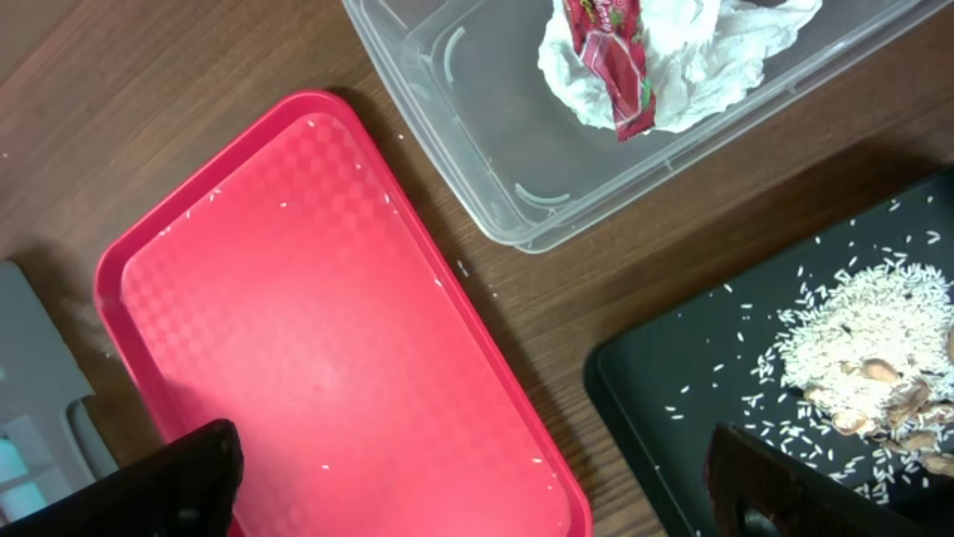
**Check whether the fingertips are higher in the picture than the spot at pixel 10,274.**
No.

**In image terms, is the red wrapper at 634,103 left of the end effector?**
No.

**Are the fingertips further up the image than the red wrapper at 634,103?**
No.

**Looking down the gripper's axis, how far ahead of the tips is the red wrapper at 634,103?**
Approximately 0.232 m.

